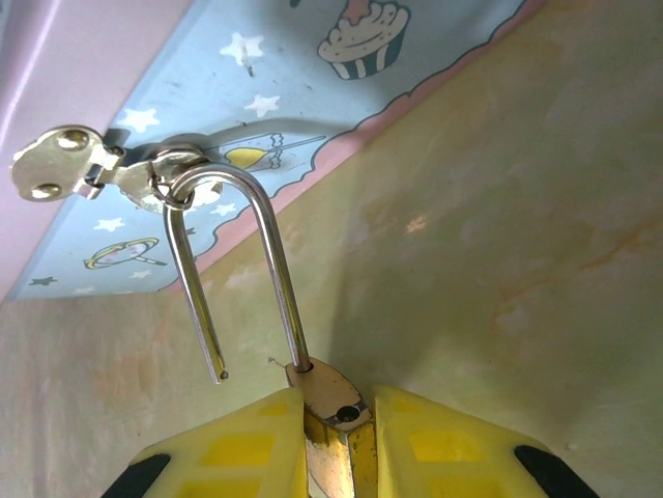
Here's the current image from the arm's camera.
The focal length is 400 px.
### Guess how far the pastel tin at (312, 73) is from the lens. Report lengths in centimeters. Don't use digits.
eight centimetres

### What depth does the camera see the spot at (639, 331) at? Report lengths in centimeters. Don't use digits.
seven centimetres

### For the table at (497, 229) and the spot at (306, 280), whose distance to the camera is larger?
the spot at (306, 280)

### Which is the more faraway one, the spot at (84, 73) or the spot at (438, 65)?
the spot at (438, 65)

### Which is farther away in this picture, the spot at (126, 42) or the padlock at (328, 392)?
the padlock at (328, 392)

### If I'm looking through this camera, how far away is the spot at (532, 376)? Report lengths in centimeters. Don't use digits.
eight centimetres

### What's the depth to the spot at (559, 403)? Report lengths in centimeters. Don't use digits.
eight centimetres

